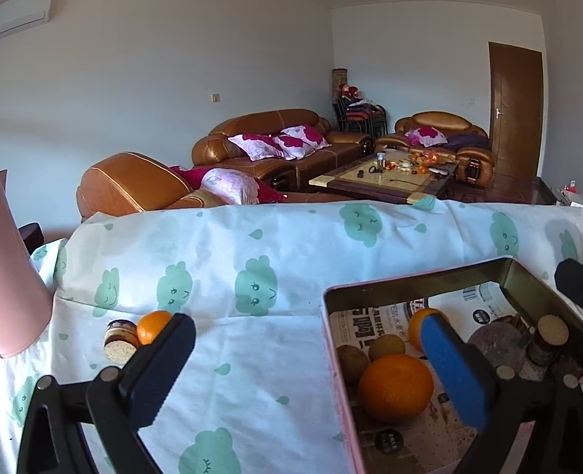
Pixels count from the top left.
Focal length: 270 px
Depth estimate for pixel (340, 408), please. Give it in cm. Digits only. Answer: 13.8
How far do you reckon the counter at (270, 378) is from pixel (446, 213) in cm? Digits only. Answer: 24.4
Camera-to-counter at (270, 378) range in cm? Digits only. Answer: 18.2
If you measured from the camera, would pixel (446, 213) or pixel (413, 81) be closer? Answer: pixel (446, 213)
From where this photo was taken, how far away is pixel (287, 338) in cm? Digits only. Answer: 21.6
